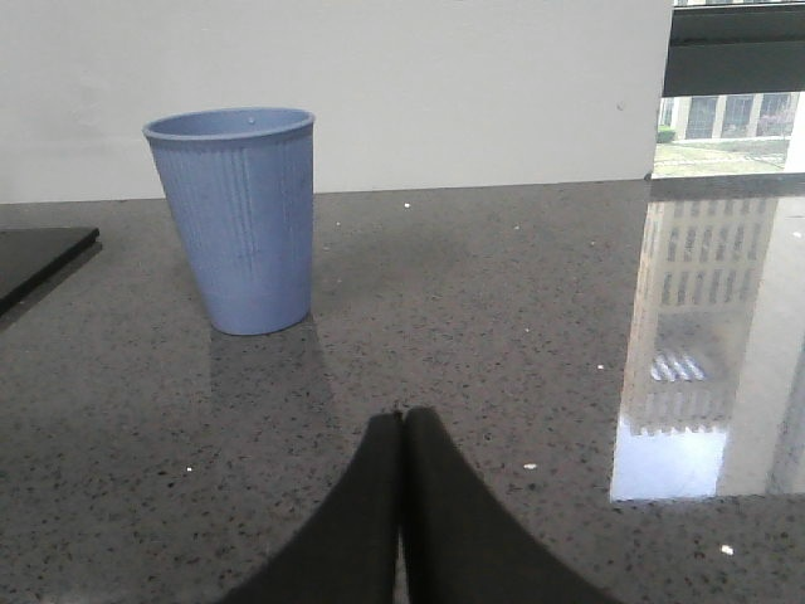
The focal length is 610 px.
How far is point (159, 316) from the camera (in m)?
0.353
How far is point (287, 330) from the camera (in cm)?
33.2
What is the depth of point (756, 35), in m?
0.825
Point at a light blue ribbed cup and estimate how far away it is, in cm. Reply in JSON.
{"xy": [233, 166], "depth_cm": 27.6}
